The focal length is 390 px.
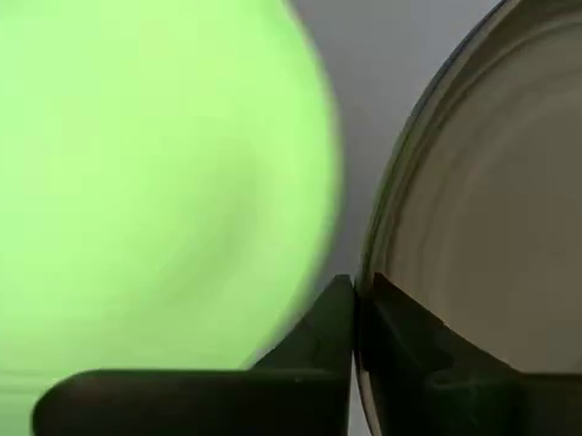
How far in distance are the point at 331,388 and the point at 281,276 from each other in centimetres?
17.8

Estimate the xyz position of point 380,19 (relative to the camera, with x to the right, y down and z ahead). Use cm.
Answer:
(6.2, -13.6, 26.6)

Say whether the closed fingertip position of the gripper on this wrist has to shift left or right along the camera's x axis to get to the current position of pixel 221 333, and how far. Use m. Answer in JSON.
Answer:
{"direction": "left", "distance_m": 0.053}

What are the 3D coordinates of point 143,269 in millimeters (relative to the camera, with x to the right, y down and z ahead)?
(-76, 27, 207)

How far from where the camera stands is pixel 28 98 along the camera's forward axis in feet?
0.658

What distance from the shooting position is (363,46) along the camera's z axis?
26.2 centimetres

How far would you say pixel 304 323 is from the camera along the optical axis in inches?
2.94

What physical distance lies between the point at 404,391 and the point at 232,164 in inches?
6.70

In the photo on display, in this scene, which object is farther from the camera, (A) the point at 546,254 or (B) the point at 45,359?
(B) the point at 45,359

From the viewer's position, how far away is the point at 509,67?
10.9 cm

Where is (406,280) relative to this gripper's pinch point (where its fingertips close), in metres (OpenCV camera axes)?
(0.018, -0.001, 0.009)

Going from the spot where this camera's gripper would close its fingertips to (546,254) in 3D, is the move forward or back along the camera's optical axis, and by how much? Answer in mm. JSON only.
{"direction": "forward", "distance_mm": 21}

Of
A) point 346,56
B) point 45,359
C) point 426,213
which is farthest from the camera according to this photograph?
point 346,56

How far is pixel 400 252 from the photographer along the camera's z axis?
0.114 m

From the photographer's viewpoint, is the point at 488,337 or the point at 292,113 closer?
the point at 488,337

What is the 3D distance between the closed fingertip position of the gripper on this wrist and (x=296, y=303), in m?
0.106

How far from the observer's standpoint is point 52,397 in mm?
37

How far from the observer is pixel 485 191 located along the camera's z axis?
0.392 feet

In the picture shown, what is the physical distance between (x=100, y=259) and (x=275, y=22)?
6.10 inches

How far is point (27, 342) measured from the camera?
7.65 inches

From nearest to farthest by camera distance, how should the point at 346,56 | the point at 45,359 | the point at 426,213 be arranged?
1. the point at 426,213
2. the point at 45,359
3. the point at 346,56

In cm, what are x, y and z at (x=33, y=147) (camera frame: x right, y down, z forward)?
(-12.6, -3.5, 20.0)

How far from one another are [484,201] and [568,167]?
3.3 cm

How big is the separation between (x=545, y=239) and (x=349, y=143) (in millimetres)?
149

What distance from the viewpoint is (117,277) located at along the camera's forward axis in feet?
0.672

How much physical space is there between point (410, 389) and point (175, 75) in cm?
19.7

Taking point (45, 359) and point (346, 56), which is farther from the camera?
point (346, 56)
